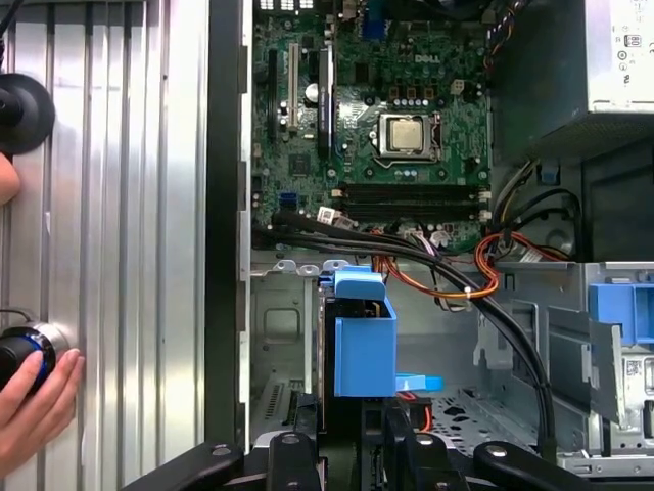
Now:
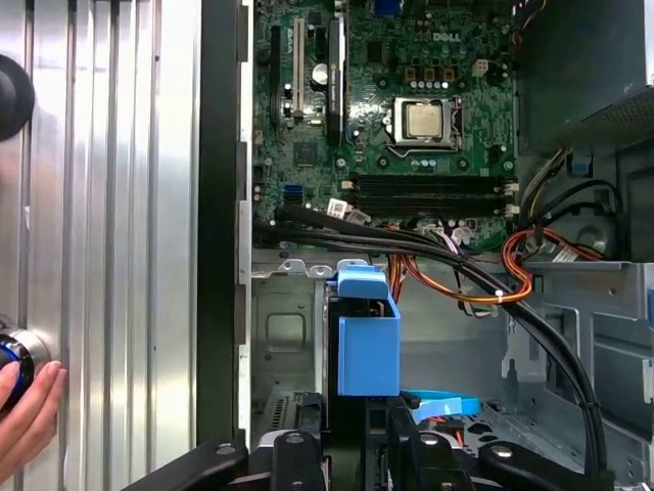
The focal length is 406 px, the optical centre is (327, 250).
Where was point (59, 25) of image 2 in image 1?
[77, 47]
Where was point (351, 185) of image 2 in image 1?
[339, 193]
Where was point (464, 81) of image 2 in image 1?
[443, 98]
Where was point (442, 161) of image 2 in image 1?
[423, 171]
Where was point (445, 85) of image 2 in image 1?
[425, 102]
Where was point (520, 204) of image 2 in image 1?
[493, 209]
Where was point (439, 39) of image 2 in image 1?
[421, 60]
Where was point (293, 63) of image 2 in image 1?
[288, 83]
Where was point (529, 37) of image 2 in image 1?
[503, 58]
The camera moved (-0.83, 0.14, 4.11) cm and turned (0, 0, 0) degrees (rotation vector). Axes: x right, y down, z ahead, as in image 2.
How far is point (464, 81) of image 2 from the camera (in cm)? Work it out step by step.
In image 1: (443, 98)
Lens distortion: small
Without the rotation = (443, 98) rotated by (0, 0, 0) degrees = (443, 98)
Parallax in x = 443 - 464 = -21 px
Pixels from centre = 443 - 327 = 116 px
Depth = (focal length * move right - pixels from centre * move ahead) / parallax = (406 * (-0.83) - 116 * 4.11) / (-21) = (-336.98 - 476.76) / (-21) = -813.74 / (-21) = 38.7 cm
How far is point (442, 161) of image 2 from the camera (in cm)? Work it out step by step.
In image 1: (423, 171)
Lens distortion: small
Without the rotation = (423, 171) rotated by (0, 0, 0) degrees = (423, 171)
Parallax in x = 423 - 442 = -19 px
Pixels from centre = 423 - 327 = 96 px
Depth = (focal length * move right - pixels from centre * move ahead) / parallax = (406 * (-0.83) - 96 * 4.11) / (-19) = (-336.98 - 394.56) / (-19) = -731.54 / (-19) = 38.5 cm
